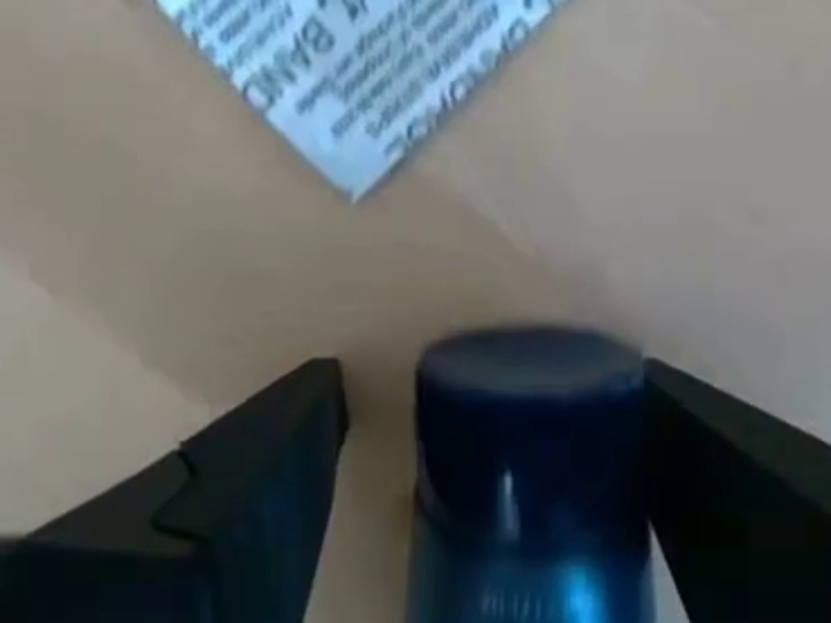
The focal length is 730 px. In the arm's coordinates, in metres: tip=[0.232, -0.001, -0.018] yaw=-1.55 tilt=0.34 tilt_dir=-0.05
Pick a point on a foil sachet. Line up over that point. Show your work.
Foil sachet: pixel (370, 12)
Where the gripper would land: (492, 390)
Offset right in the image: about -0.018 m
Offset up in the image: about 0.055 m
Image right, in the arm's axes = (cos(yaw), sin(yaw)) = (cos(-1.55), sin(-1.55)) = (0.021, -1.000)
Image up, in the arm's axes = (-sin(yaw), cos(yaw)) = (1.000, 0.021)
Move = offset right * image right + offset up * image up = -0.018 * (0.021, -1.000) + 0.055 * (1.000, 0.021) = (0.055, 0.019) m
Goal = tip + move = (0.232, -0.001) + (0.055, 0.019) = (0.287, 0.018) m
Distance to move = sqrt(0.055^2 + 0.019^2) = 0.058 m
Lined up to begin with (within 0.02 m)? 0.058 >= 0.02, so no
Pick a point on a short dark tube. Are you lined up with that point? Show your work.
Short dark tube: pixel (528, 484)
Where the gripper would land: (492, 390)
Offset right in the image: about 0.002 m
Offset up in the image: about -0.007 m
Image right, in the arm's axes = (cos(yaw), sin(yaw)) = (cos(-1.55), sin(-1.55)) = (0.021, -1.000)
Image up, in the arm's axes = (-sin(yaw), cos(yaw)) = (1.000, 0.021)
Move = offset right * image right + offset up * image up = 0.002 * (0.021, -1.000) + (-0.007) * (1.000, 0.021) = (-0.007, -0.002) m
Goal = tip + move = (0.232, -0.001) + (-0.007, -0.002) = (0.225, -0.003) m
Distance to move = sqrt((-0.007)^2 + (-0.002)^2) = 0.007 m
Lined up (within 0.02 m)? 0.007 < 0.02, so yes
